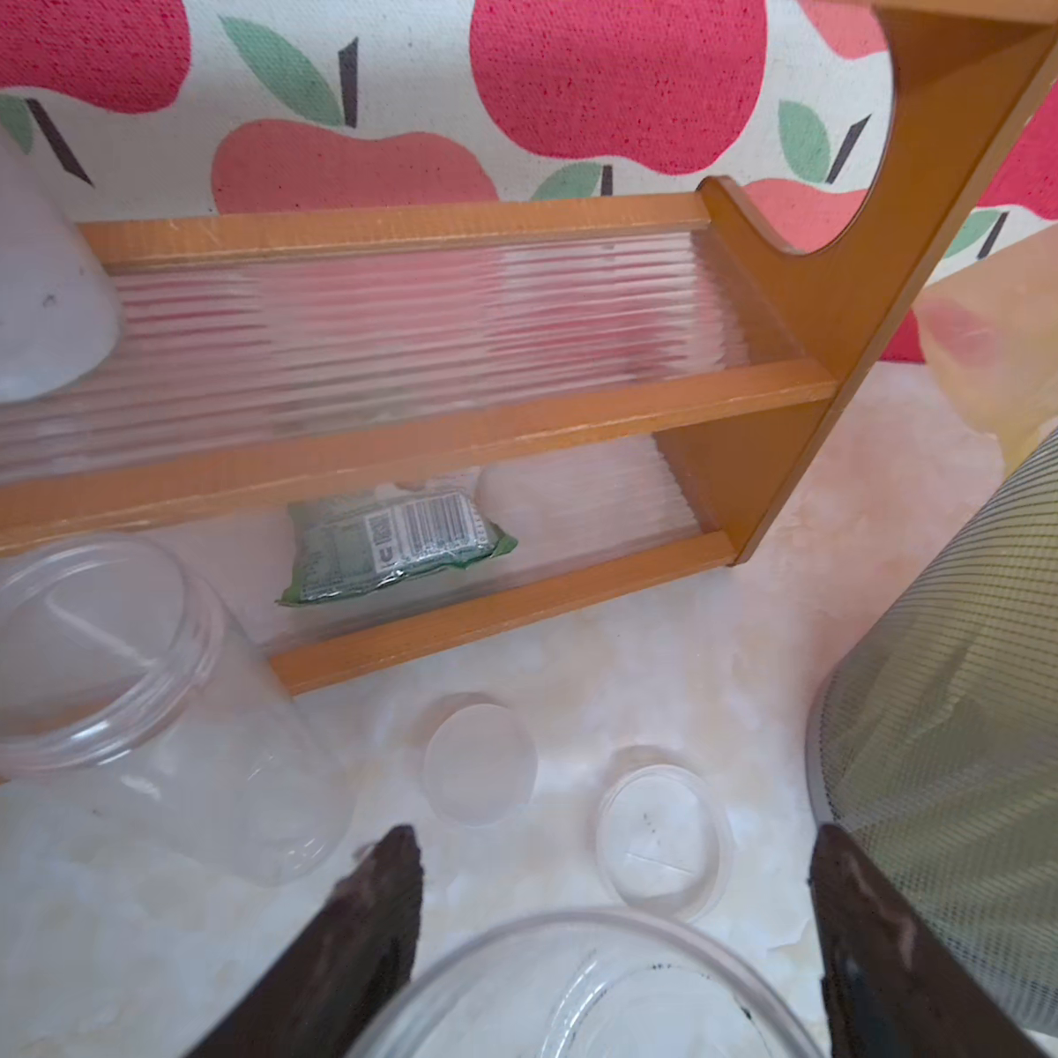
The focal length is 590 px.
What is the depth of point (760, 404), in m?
0.252
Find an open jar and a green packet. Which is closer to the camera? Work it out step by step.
Open jar: pixel (130, 696), depth ≈ 13.2 cm
Green packet: pixel (397, 549), depth ≈ 31.5 cm
Depths: 13.2 < 31.5
Answer: open jar
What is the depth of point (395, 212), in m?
0.273
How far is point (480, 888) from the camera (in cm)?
27.2
